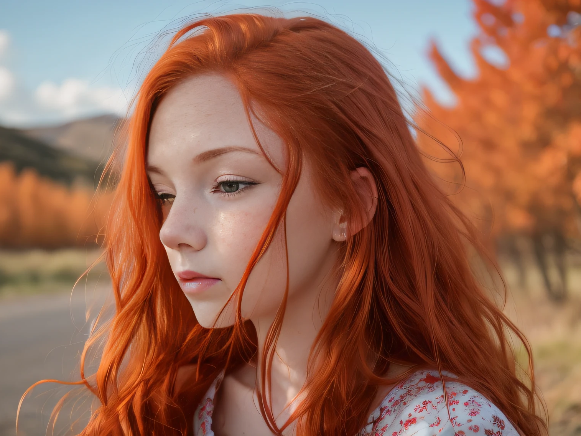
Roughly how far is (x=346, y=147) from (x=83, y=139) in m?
4.26

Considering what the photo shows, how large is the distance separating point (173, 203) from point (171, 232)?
9 cm

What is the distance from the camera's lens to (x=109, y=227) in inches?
57.4

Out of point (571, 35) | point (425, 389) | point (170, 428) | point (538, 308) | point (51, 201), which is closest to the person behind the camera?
point (425, 389)

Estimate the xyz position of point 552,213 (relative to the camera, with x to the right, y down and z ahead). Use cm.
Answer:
(159, -3, 326)

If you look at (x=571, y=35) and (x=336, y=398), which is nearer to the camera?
(x=336, y=398)

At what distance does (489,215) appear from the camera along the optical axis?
369cm

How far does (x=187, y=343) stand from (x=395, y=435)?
0.71 metres

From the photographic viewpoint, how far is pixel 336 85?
3.80ft

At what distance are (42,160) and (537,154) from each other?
4218mm

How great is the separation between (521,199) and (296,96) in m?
2.75

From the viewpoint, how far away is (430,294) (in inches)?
46.4

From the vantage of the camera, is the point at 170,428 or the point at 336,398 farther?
the point at 170,428

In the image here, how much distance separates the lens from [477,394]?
1006mm

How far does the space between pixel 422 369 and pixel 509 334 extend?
0.62 metres

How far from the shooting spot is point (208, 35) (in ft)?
4.03

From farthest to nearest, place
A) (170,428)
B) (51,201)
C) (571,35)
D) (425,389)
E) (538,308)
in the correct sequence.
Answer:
(51,201) → (538,308) → (571,35) → (170,428) → (425,389)

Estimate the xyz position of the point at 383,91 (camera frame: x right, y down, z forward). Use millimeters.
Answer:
(220, -301, 1250)

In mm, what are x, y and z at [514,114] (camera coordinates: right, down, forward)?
(1399, -649, 3352)

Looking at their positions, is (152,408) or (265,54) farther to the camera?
(152,408)

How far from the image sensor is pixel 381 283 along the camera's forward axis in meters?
1.23

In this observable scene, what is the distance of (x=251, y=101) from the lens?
1.11 metres

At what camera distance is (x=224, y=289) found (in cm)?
111
